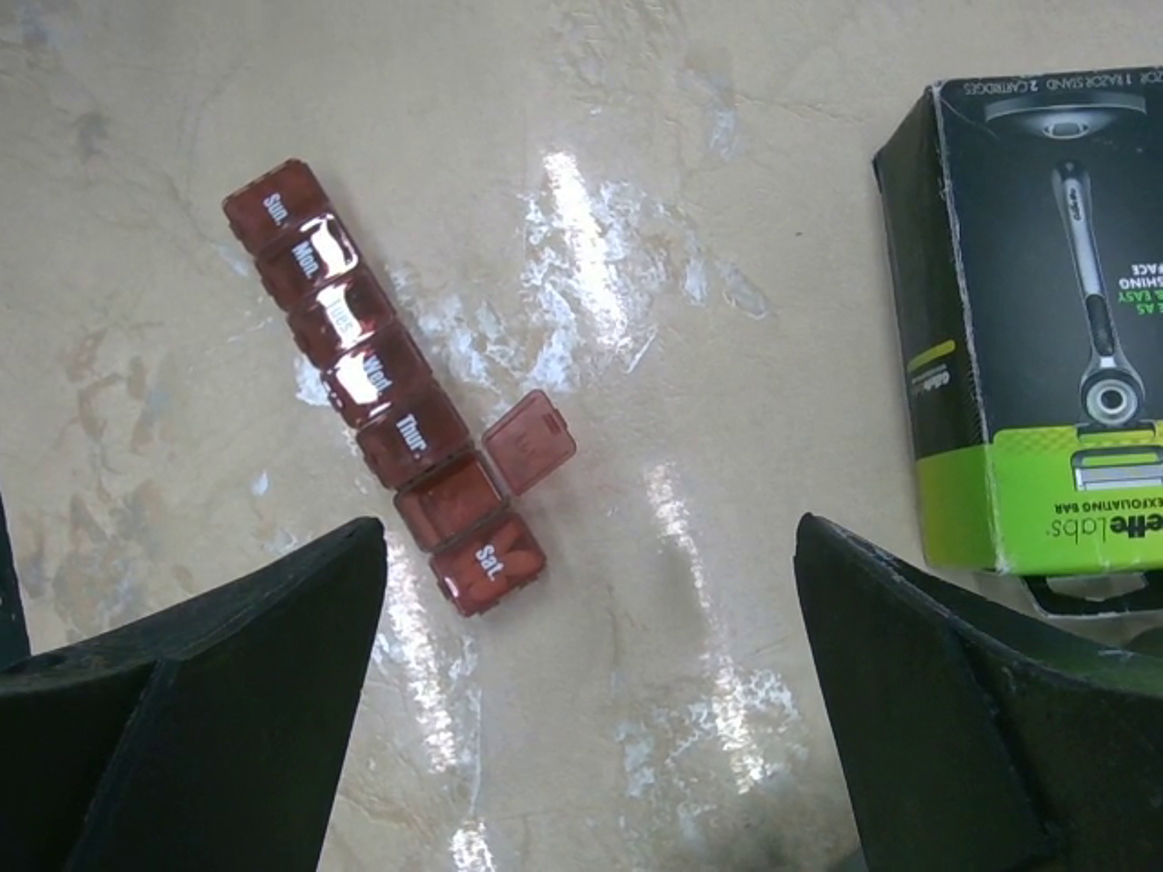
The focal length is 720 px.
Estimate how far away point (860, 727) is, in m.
0.11
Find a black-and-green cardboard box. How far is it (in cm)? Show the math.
Position in the image: (1023, 182)
Opposite edges: (1018, 79), (1018, 573)
Size in the image = 573 - 79 = 494 px
Physical size ≈ 18.1 cm
Distance from the camera = focal length × physical size / size in the image = 720 × 18.1 / 494 = 26.4 cm
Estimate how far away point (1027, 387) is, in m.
0.25
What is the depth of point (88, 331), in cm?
30.8
